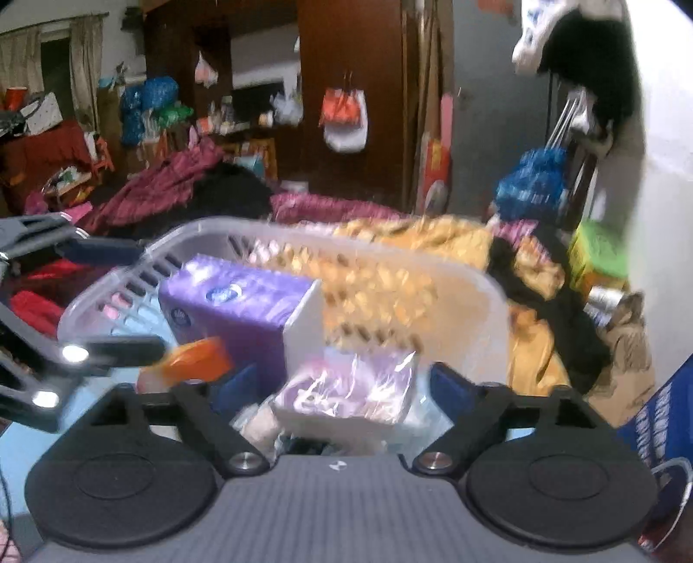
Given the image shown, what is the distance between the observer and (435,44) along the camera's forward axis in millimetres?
1866

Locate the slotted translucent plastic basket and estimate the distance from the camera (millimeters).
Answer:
(243, 236), 285 millimeters

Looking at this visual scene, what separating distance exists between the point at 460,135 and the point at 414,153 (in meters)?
0.395

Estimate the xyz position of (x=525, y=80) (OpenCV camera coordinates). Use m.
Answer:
(1.318, -1.529, 1.707)

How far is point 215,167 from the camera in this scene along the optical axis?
1245mm

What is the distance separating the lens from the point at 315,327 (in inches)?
9.36

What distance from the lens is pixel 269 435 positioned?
0.528ft

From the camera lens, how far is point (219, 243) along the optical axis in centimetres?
29.5

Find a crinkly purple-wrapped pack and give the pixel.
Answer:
(351, 385)

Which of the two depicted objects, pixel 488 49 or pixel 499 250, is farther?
pixel 488 49

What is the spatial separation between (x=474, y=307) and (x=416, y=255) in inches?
2.30

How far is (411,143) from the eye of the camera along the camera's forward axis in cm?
215.8

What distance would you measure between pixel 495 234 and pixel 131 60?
380.2cm

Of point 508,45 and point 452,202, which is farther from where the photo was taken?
point 452,202

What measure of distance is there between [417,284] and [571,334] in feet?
2.166

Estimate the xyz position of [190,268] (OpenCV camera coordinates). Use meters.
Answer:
(-0.131, -0.019, 0.253)

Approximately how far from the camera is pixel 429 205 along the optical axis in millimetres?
2377

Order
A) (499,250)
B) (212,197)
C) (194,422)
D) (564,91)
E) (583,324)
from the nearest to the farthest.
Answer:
1. (194,422)
2. (583,324)
3. (499,250)
4. (212,197)
5. (564,91)

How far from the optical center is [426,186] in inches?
90.83
